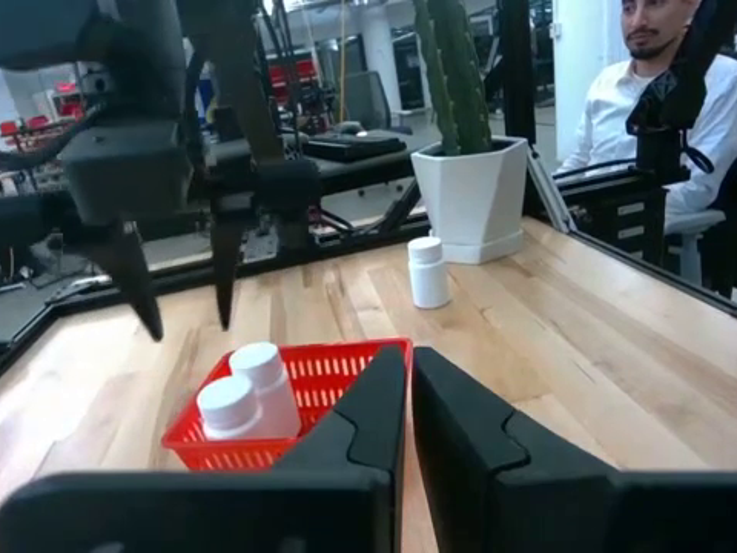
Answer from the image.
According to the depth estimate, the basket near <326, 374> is 384 mm from the camera.
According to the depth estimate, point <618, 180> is 770 mm from the camera.
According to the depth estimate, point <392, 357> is 97 mm from the camera.
